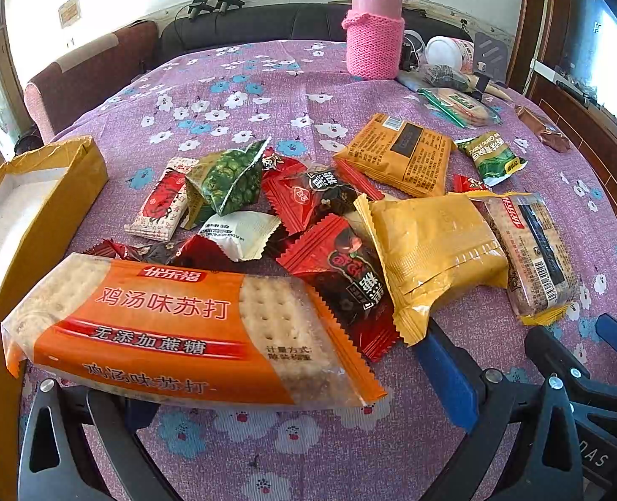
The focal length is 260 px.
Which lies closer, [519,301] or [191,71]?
[519,301]

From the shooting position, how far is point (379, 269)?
106 mm

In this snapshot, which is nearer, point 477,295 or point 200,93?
point 477,295

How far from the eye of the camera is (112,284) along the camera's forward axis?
72 mm

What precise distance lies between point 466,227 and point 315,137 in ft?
0.457

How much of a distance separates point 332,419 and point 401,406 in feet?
0.100

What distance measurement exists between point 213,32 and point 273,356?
1.563 m

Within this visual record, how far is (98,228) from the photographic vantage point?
5.78 inches

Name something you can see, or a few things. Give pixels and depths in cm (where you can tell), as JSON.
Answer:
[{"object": "green pea bag", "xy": [229, 179], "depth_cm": 12.4}, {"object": "orange cracker pack", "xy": [166, 327], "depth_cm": 6.5}, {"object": "yellow pack", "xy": [436, 251], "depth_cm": 10.1}, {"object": "open yellow cardboard box", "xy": [39, 204]}]

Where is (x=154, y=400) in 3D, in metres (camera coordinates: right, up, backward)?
(-0.042, -0.042, -0.054)

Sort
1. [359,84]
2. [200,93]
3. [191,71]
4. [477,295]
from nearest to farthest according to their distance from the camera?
[477,295]
[200,93]
[359,84]
[191,71]

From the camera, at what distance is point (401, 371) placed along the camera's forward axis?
0.340 ft

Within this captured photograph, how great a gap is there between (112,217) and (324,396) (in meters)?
0.186

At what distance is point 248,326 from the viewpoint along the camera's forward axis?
0.248 feet

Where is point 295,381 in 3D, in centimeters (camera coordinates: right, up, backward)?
(-0.3, -3.6, -6.4)

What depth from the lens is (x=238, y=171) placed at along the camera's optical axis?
0.127 metres

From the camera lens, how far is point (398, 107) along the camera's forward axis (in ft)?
0.791

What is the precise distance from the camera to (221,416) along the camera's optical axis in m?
0.090
